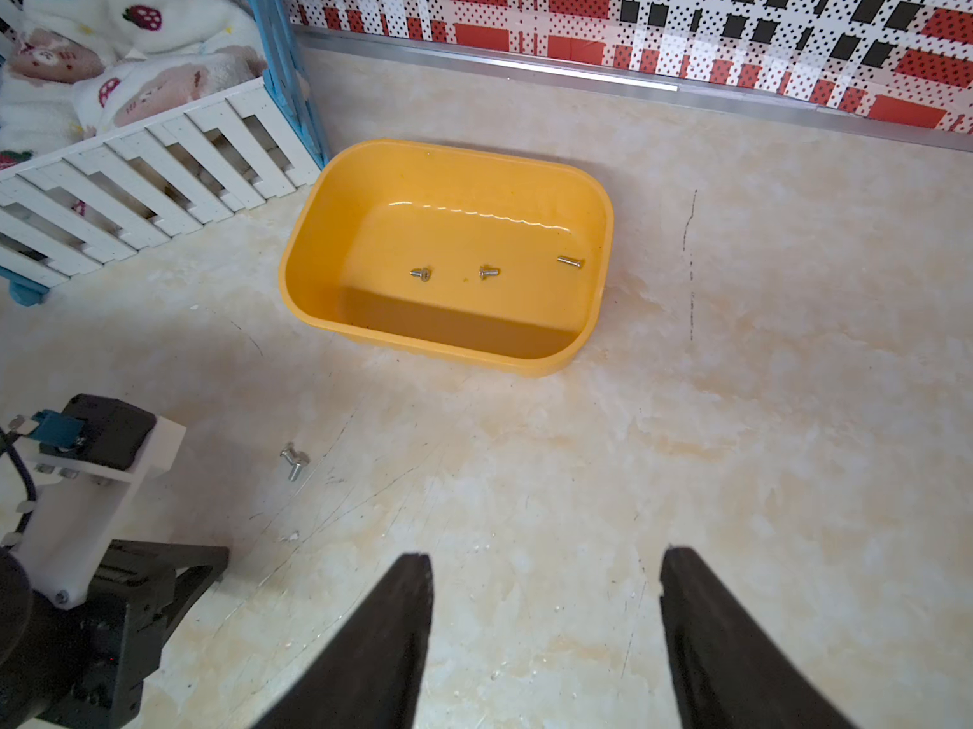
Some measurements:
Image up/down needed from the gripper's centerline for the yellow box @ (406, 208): up
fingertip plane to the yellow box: 36.1 cm
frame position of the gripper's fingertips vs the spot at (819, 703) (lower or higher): higher
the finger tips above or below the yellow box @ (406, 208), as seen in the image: below
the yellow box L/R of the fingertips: left
